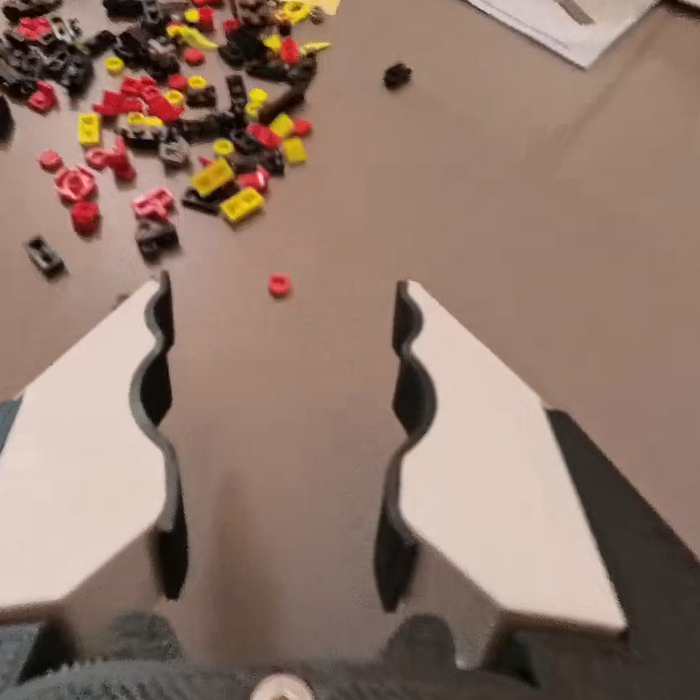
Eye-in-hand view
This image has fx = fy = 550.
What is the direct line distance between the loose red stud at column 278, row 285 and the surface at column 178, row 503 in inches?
5.4 inches
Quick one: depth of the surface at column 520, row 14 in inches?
11.5 inches
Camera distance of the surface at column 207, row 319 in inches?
7.8 inches
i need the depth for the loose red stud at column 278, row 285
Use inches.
8.2 inches
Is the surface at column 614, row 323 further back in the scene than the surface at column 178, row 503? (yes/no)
Yes
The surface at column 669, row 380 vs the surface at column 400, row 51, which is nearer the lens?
The surface at column 669, row 380
